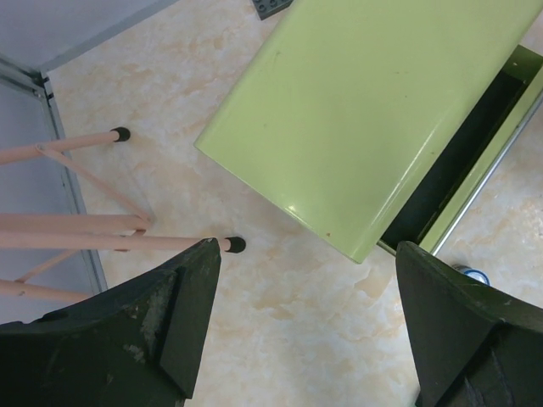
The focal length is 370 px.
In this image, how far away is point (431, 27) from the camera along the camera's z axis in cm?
24.1

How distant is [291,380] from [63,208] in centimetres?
42.0

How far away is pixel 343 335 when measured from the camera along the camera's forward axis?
0.41m

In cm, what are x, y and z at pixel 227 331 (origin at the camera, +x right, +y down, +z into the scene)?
(-5.2, 15.5, 45.1)

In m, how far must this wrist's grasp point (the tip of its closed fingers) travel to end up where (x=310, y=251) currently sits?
0.29

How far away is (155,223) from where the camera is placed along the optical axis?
1.630 ft

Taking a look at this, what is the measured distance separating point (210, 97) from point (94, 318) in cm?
45.4

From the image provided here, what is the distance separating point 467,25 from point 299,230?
273 millimetres

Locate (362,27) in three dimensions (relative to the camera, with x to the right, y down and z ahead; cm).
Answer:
(6.3, -12.2, 24.8)

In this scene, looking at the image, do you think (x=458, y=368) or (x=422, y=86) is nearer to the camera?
(x=458, y=368)

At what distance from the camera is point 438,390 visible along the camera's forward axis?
0.315 ft

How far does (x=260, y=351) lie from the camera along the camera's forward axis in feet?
1.43

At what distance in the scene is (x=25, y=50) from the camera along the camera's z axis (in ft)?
1.87

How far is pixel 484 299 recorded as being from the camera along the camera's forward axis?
82mm

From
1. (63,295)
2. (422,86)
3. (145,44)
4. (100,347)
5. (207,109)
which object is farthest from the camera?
(145,44)

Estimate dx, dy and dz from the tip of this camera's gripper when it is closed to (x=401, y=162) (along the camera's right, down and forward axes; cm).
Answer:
(7.5, -4.7, 9.4)

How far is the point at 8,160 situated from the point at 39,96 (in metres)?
0.32

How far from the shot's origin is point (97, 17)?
21.65 inches

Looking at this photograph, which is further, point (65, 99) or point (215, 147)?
point (65, 99)

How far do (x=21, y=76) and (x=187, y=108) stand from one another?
28.9 centimetres

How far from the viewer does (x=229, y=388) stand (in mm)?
443

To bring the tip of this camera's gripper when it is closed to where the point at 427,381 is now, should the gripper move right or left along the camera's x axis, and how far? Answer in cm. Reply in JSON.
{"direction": "right", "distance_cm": 3.3}

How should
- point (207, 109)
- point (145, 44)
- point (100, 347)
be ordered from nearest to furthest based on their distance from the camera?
point (100, 347)
point (207, 109)
point (145, 44)

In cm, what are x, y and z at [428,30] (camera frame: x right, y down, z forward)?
(10.7, -11.8, 24.1)

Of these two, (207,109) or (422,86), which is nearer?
(422,86)

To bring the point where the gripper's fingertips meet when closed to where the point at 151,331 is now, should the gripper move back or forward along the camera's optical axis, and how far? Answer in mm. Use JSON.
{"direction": "back", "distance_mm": 58}

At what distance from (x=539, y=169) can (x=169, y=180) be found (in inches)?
17.46
